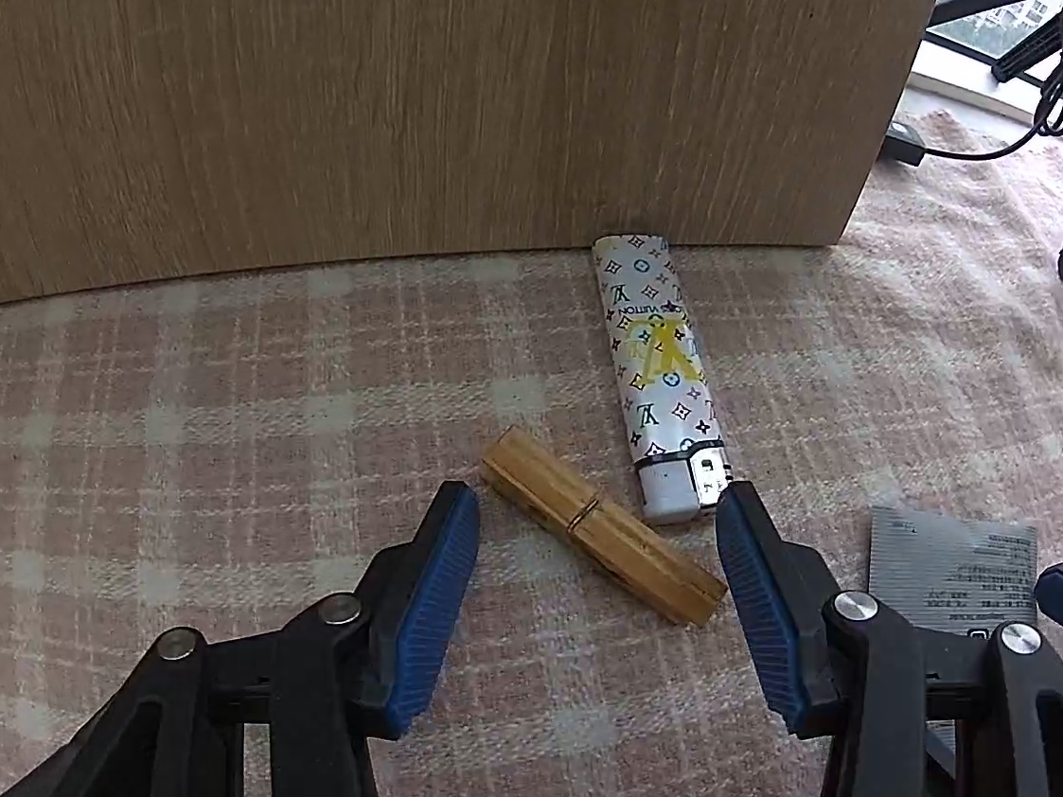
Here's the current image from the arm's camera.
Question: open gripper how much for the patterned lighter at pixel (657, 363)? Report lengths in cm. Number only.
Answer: 2.2

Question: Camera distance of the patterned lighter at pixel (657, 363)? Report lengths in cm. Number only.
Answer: 14.4

